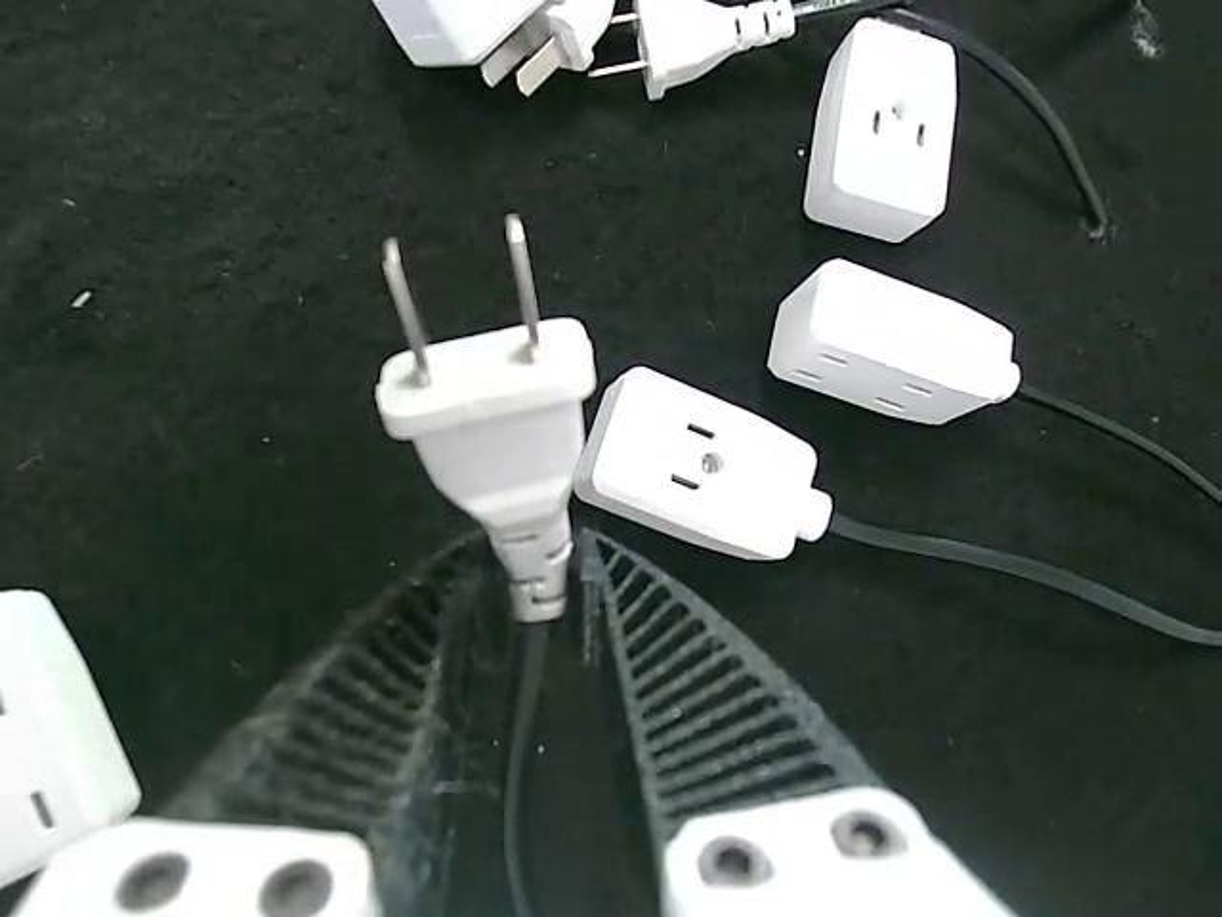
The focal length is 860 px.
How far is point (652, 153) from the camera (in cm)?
21.4
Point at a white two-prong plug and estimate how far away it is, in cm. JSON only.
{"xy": [480, 409], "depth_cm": 10.2}
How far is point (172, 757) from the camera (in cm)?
17.5
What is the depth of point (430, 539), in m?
0.190
